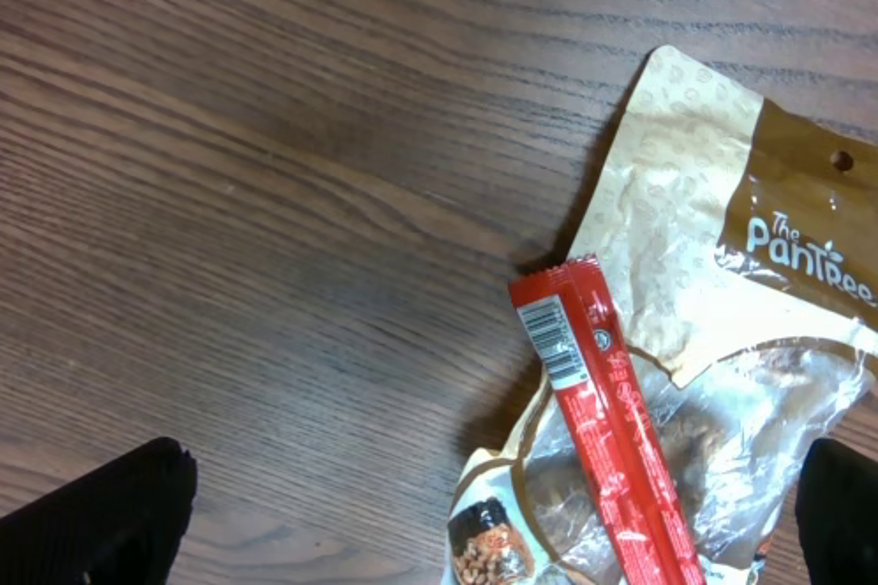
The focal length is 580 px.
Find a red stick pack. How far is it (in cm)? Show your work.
Pixel: (563, 302)
Edge pixels: (577, 446), (647, 417)
Apparent span = sqrt((647 - 577)^2 + (446 - 417)^2) = 76 px
Actual span: about 2.7 cm
Depth = focal length * actual span / apparent span = 580 * 2.7 / 76 = 20.6 cm
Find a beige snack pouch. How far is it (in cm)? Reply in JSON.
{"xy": [797, 258], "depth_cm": 19.2}
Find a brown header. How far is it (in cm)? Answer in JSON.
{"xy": [822, 212], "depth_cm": 19.3}
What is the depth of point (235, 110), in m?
0.201
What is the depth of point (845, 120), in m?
0.202
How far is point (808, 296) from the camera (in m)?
0.192
